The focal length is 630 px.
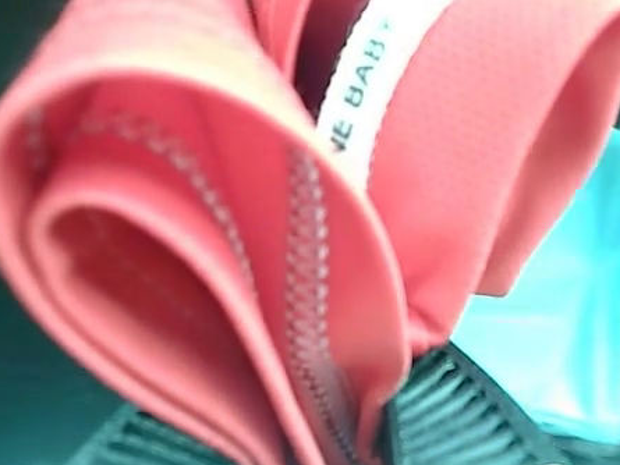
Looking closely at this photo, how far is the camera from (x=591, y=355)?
0.812ft

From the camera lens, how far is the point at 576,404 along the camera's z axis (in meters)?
0.241

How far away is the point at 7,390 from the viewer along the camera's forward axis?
0.279 m

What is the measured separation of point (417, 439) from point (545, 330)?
175mm

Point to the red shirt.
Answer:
(187, 185)

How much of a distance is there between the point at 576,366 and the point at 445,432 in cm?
17.9

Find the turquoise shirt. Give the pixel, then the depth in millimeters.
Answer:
(591, 295), 253 millimeters

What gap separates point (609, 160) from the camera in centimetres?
26.5

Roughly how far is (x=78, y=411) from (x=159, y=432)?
208mm

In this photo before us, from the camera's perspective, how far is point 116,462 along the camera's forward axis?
0.288 feet

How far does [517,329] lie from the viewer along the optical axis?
9.63 inches

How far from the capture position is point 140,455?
0.088 m

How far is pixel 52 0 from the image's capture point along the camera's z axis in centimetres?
30.3

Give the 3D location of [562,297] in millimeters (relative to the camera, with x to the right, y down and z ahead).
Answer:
(101, 26, 251)

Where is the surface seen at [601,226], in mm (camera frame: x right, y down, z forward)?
(123, -3, 261)

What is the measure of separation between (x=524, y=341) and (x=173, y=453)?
18.5 cm
